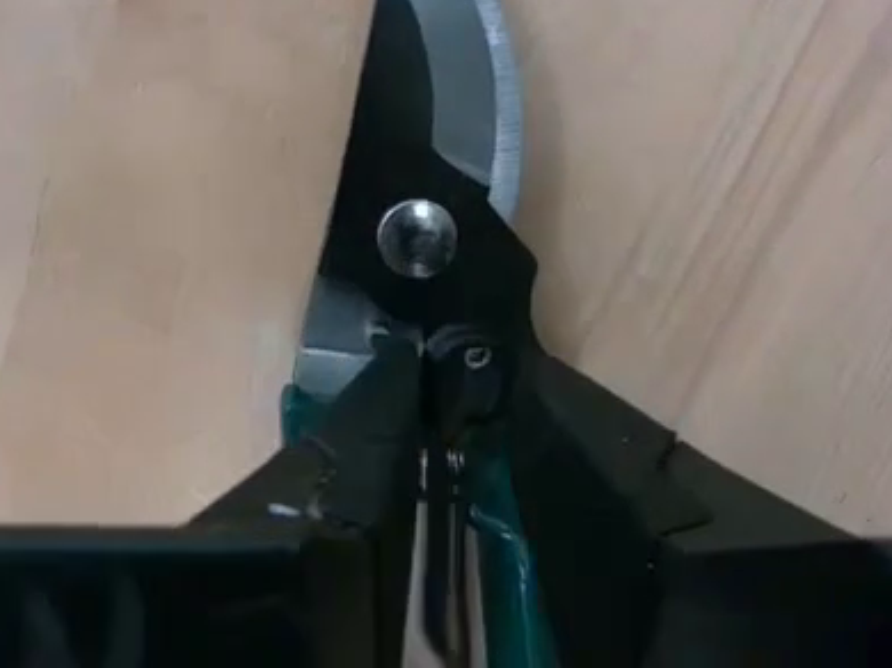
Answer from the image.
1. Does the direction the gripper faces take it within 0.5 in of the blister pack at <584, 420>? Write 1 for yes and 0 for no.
no blister pack in view
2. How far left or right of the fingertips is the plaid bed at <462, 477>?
not in view
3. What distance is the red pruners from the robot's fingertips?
no red pruners visible
